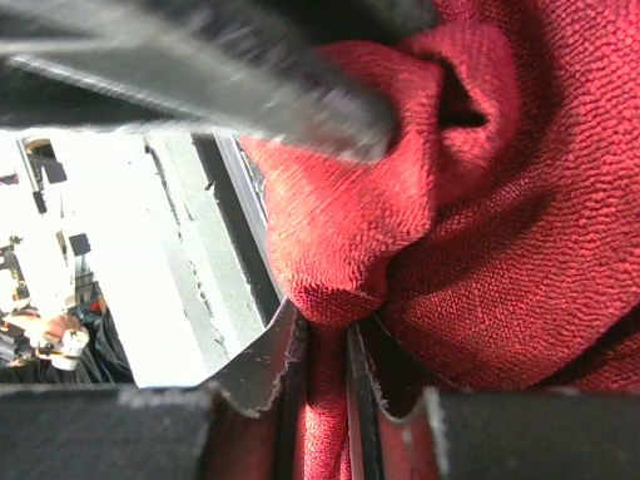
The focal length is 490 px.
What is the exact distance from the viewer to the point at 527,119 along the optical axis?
0.076 meters

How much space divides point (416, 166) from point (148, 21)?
0.136 ft

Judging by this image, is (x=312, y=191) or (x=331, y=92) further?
(x=312, y=191)

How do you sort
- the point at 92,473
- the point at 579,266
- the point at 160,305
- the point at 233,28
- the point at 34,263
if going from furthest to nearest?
the point at 34,263 → the point at 160,305 → the point at 579,266 → the point at 233,28 → the point at 92,473

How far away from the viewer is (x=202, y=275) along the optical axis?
11.03 inches

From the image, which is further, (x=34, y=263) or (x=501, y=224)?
(x=34, y=263)

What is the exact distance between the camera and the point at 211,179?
235 millimetres

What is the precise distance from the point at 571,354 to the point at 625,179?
0.105 feet

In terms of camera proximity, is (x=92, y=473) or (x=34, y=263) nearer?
(x=92, y=473)

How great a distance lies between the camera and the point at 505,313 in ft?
0.295

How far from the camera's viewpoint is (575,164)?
72 millimetres

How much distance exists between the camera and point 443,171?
0.251 ft

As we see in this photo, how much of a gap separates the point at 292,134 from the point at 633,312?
0.214 feet

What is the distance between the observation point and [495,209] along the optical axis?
3.35 inches

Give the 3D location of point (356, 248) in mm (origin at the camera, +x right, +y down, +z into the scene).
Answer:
(7, 2, 88)

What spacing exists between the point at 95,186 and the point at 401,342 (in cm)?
45.7

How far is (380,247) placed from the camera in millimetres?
86

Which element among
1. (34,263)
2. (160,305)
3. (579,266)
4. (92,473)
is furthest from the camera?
(34,263)

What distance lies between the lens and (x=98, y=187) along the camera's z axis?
0.476 meters

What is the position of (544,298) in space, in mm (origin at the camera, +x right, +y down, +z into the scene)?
(39, 10, 84)

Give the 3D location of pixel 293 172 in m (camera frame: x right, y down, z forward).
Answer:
(-0.005, -0.013, 0.093)

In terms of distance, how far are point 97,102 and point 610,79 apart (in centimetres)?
7.3

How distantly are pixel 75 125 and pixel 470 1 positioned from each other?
0.212 feet
